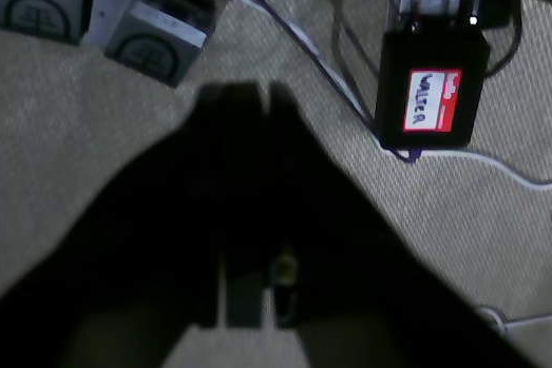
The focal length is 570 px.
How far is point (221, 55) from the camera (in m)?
0.69
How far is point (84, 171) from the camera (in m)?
0.72
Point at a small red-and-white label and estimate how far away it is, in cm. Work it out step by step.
Position in the image: (434, 83)
Endpoints: (427, 131), (436, 70)
Apparent size = sqrt((436 - 427)^2 + (131 - 70)^2) = 62 px
True size: about 6.8 cm
Distance = focal length * true size / apparent size = 570 * 6.8 / 62 = 62.5 cm
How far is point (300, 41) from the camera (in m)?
0.66
